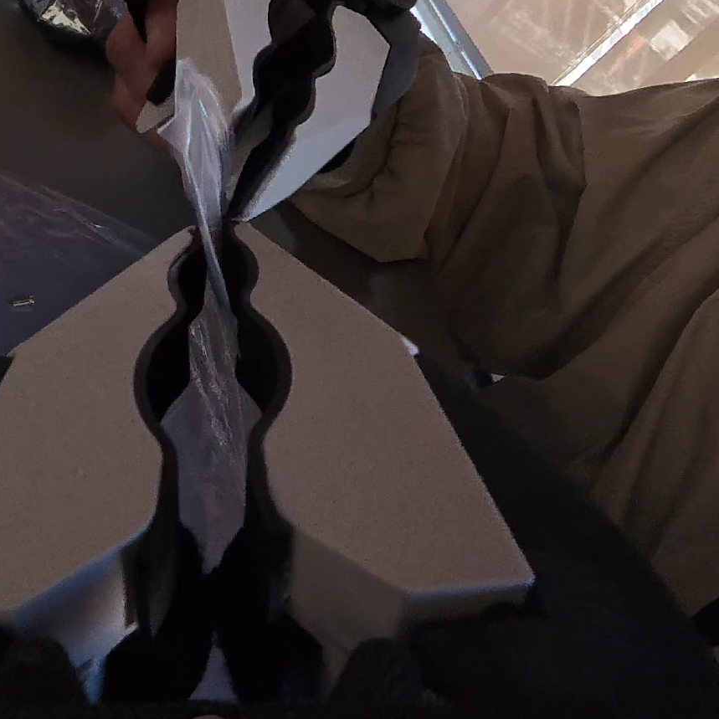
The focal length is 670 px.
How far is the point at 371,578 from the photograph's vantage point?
7.1cm

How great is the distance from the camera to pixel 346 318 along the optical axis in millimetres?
105

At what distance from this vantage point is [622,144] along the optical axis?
382 millimetres

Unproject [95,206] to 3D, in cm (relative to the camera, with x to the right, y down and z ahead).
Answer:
(-11.2, -6.5, 25.9)

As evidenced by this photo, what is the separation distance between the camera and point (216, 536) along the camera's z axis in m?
0.21

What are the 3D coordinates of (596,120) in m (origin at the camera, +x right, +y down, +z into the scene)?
(0.123, -0.134, 0.393)

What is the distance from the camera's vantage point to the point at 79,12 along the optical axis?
297 mm

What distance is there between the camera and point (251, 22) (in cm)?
16.9

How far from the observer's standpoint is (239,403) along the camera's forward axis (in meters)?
0.26

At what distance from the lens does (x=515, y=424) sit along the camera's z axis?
0.42 m

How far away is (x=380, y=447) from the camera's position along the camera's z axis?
8.5cm
